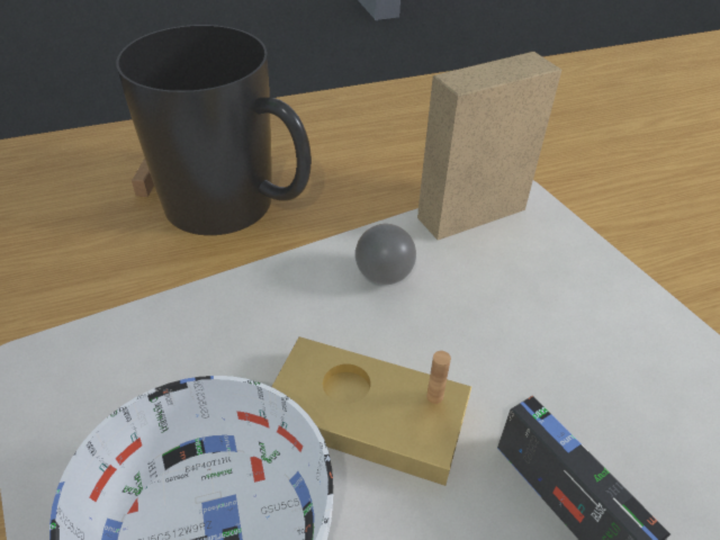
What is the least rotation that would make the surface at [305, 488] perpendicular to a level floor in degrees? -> 28
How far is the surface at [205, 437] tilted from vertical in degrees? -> 26
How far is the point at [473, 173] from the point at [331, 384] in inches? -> 6.8
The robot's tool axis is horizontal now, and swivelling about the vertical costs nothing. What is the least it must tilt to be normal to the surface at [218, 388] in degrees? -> 2
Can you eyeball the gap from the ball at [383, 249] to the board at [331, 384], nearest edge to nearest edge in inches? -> 2.4
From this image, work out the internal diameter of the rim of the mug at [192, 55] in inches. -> 3.5
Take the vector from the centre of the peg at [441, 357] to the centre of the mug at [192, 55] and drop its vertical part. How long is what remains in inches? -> 9.4
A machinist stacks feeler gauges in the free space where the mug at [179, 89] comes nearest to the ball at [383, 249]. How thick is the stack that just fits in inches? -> 2.1
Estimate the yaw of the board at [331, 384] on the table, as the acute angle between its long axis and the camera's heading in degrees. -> 72
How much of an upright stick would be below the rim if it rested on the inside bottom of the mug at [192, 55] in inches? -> 4.5
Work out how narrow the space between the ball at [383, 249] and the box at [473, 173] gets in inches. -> 1.3
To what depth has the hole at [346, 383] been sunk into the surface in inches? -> 0.3
